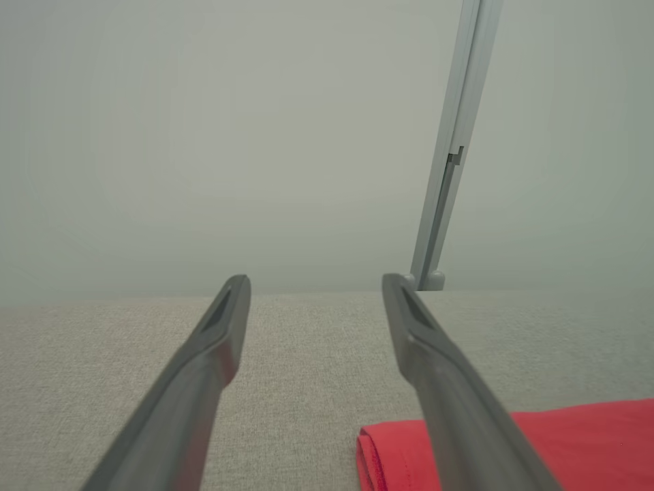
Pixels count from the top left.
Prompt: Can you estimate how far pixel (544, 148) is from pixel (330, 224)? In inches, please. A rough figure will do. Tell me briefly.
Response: The distance separating pixel (330, 224) and pixel (544, 148) is roughly 17 inches.

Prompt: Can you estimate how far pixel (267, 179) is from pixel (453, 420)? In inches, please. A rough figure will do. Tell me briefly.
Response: The distance separating pixel (453, 420) and pixel (267, 179) is roughly 21 inches.

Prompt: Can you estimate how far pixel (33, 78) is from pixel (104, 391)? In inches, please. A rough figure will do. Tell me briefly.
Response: The distance separating pixel (104, 391) and pixel (33, 78) is roughly 19 inches.

